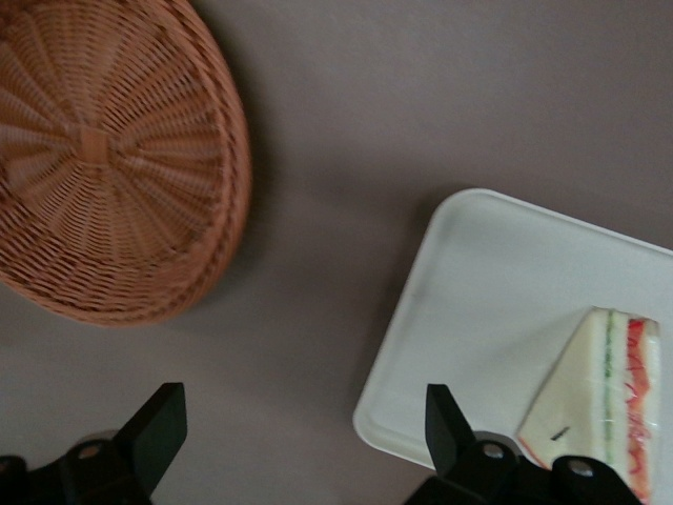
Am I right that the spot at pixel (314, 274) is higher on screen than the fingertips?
yes
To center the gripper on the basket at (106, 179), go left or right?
left
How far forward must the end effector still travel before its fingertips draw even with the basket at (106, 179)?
0.200 metres
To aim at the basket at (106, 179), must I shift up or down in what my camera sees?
up
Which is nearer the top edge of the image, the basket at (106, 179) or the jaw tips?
the basket at (106, 179)
